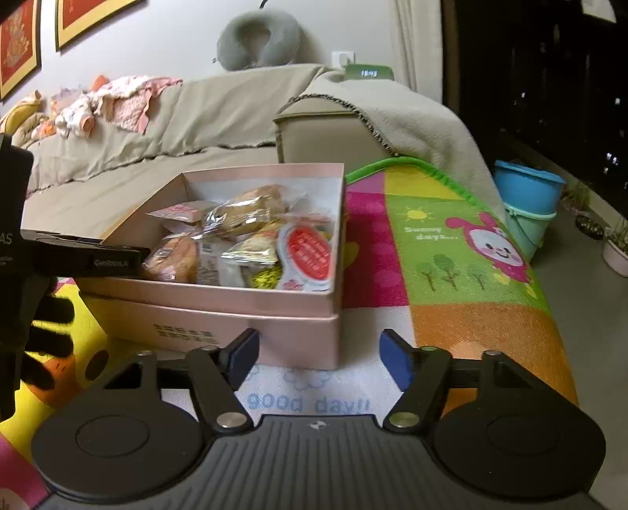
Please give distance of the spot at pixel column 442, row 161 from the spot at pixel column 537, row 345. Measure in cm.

about 26.0 centimeters

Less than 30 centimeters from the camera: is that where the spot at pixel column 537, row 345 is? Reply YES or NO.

YES

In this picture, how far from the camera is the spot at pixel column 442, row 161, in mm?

about 341 millimeters

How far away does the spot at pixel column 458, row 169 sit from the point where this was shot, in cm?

about 34.1 centimeters

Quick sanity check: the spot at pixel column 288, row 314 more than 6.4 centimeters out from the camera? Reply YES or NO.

YES

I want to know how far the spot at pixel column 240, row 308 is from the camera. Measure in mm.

about 153 millimeters

